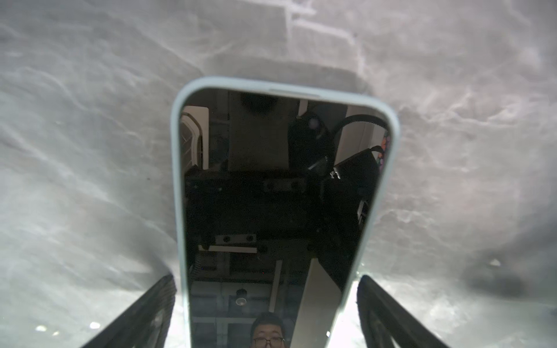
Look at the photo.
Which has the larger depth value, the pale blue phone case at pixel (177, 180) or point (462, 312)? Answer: point (462, 312)
